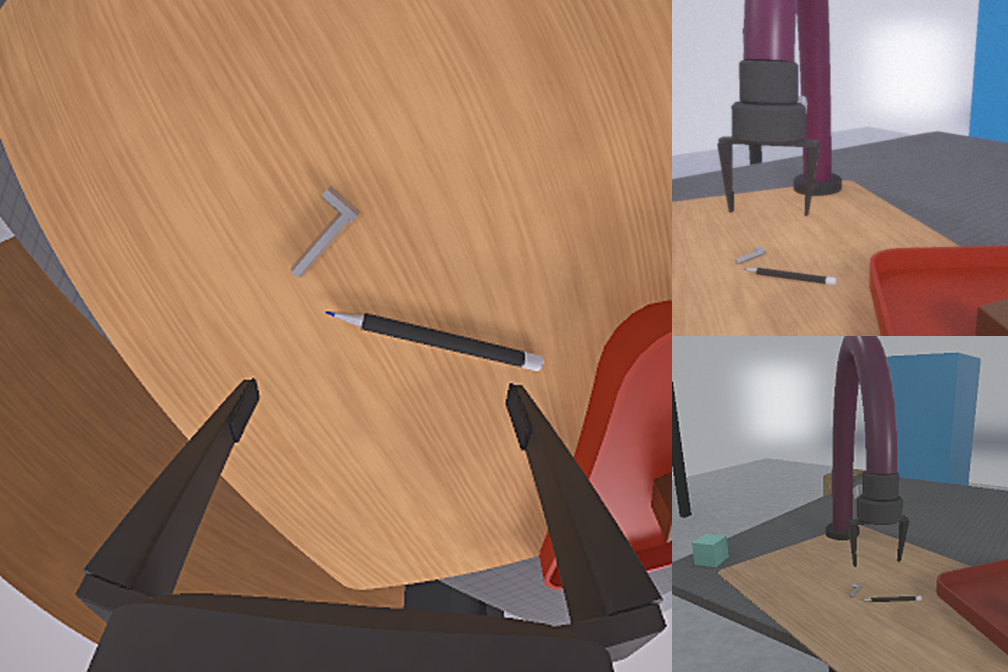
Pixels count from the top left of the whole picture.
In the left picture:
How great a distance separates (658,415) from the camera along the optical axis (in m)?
0.18

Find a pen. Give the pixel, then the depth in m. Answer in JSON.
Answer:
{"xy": [441, 340], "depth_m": 0.177}

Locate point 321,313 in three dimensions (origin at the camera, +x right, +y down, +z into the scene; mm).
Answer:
(-7, -11, 190)

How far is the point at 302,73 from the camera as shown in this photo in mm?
137

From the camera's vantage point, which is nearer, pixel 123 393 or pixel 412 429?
pixel 412 429

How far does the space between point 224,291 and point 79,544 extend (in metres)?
0.45

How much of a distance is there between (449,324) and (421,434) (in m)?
0.07

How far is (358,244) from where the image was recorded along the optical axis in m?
0.17

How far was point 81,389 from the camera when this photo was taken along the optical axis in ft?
1.71

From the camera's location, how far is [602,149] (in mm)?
125

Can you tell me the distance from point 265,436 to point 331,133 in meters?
0.18

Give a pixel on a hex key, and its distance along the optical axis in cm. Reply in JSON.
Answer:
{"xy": [328, 233], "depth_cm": 16.4}

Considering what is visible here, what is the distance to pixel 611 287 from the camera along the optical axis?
0.15 meters

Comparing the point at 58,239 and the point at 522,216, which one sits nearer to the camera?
the point at 522,216

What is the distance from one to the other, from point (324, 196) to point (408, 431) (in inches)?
5.39

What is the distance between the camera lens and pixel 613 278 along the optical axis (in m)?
0.15

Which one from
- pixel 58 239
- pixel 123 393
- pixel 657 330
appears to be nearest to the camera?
pixel 657 330

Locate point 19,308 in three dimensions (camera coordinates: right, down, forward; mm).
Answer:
(-522, -43, 497)

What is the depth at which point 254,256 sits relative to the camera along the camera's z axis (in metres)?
0.18
